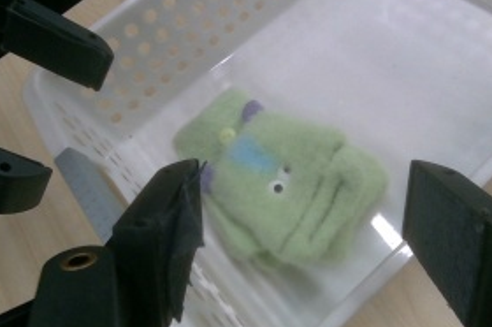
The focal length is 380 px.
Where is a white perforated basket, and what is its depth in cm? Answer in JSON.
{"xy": [427, 48], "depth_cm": 26.8}
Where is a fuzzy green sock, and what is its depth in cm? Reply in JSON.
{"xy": [292, 187], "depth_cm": 19.6}
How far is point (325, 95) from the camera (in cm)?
26.9
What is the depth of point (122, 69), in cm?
25.3
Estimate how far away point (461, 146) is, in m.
0.232
